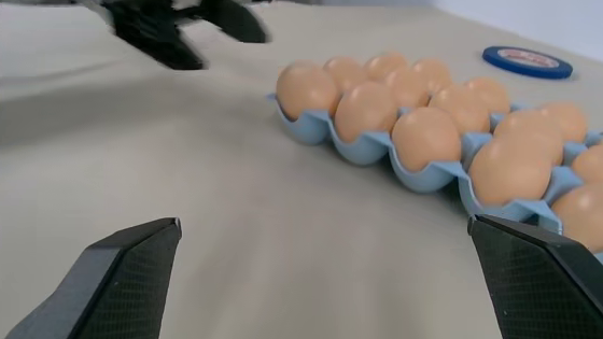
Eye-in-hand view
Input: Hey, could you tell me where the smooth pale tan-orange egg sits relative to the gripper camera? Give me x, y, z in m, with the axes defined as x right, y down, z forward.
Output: 0.067, -0.033, 0.240
